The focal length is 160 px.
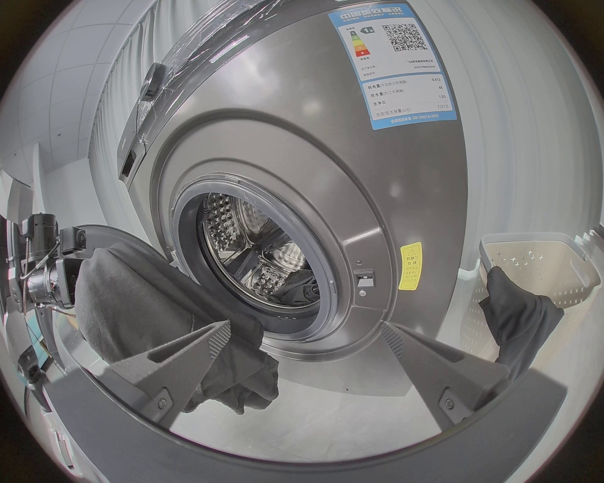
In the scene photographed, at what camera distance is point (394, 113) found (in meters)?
0.09

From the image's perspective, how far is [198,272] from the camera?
12.63 inches

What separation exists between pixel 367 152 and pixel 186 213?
277 mm

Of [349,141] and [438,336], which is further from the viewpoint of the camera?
[438,336]

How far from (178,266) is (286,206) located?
1.087ft

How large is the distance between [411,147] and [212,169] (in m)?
0.20

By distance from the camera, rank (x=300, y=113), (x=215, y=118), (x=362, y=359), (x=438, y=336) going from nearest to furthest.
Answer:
(x=300, y=113), (x=215, y=118), (x=438, y=336), (x=362, y=359)

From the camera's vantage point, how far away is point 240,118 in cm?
12.6

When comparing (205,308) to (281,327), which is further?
(281,327)

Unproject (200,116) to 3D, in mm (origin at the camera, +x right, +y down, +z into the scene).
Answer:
(-108, -135, 130)

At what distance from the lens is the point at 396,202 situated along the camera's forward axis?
4.54 inches

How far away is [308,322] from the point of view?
0.950 feet

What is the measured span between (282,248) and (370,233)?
47.2 cm

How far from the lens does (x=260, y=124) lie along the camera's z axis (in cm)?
12.4

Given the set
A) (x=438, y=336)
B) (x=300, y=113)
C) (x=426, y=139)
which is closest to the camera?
(x=426, y=139)

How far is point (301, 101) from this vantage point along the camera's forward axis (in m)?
0.10

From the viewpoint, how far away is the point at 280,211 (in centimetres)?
16.1

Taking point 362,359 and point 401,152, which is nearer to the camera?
point 401,152

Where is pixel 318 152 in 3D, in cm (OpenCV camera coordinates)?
(1.3, -7.3, 12.2)

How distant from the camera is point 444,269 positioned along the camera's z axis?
0.12m

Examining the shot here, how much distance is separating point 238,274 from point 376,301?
41.7cm

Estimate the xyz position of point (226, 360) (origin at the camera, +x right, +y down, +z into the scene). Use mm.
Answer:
(-89, 139, 155)

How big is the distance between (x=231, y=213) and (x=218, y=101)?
463 mm
